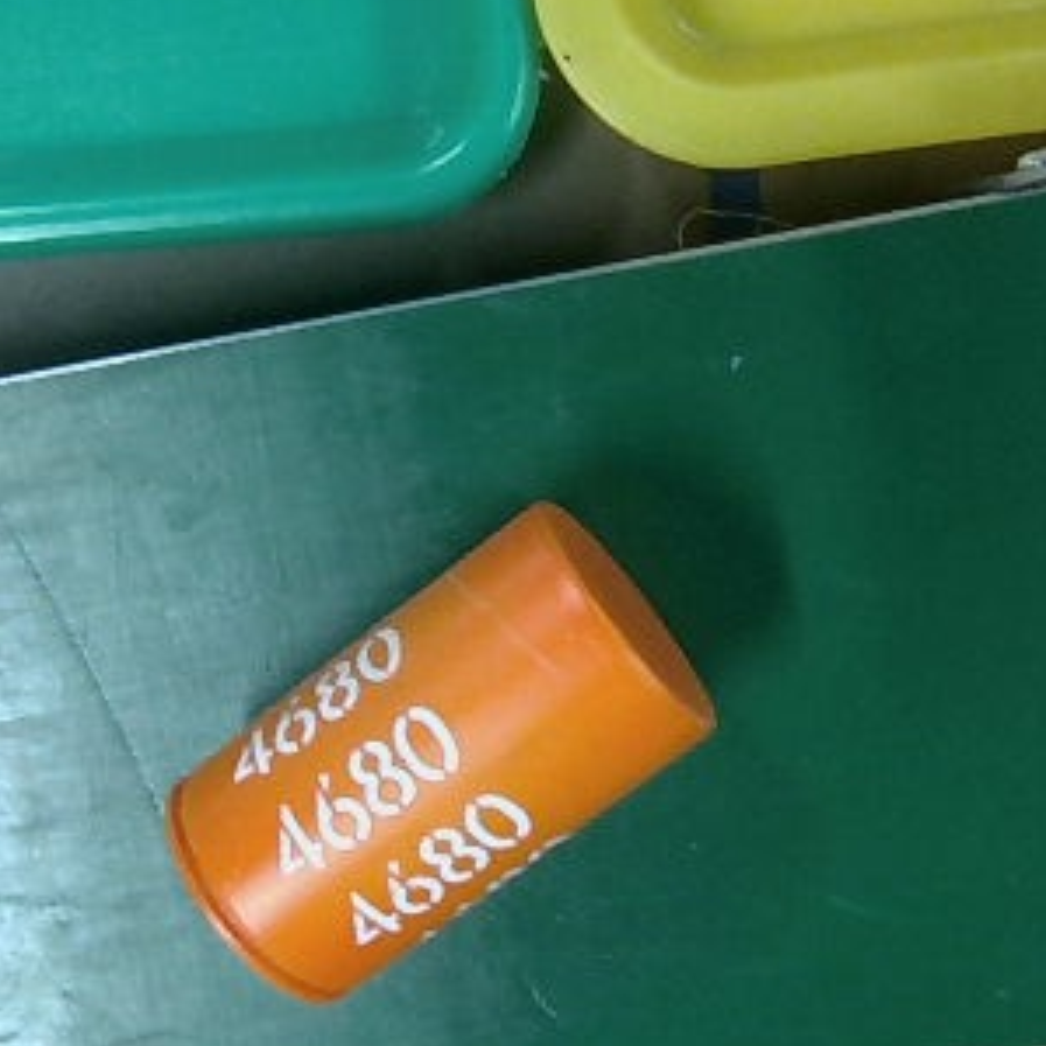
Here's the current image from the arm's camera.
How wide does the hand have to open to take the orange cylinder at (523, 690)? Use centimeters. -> Probably around 4.4 cm.
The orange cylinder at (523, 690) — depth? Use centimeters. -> Looks like 24.3 cm.
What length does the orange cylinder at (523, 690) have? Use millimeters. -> Around 85 mm, longest side.
